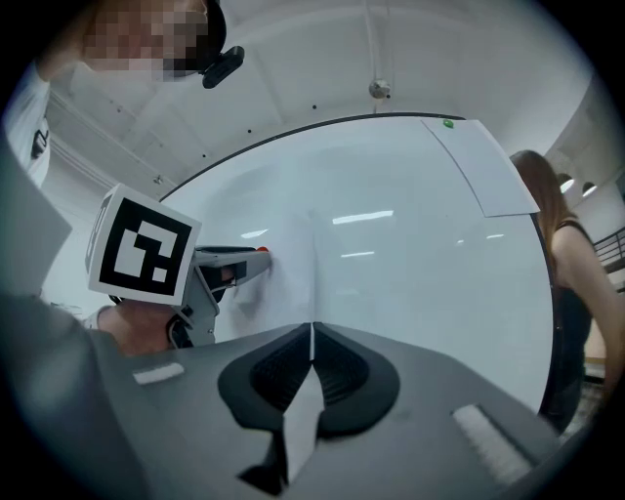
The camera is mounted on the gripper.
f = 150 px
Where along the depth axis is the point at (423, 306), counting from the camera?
15.1 cm from the camera.
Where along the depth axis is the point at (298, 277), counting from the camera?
20.3 cm from the camera.
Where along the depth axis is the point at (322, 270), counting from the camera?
19.8 cm from the camera.
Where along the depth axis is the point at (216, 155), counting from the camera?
202.4 cm from the camera.
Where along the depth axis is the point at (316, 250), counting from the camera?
21.0 cm from the camera.
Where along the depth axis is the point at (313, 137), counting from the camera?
30.1 cm from the camera.
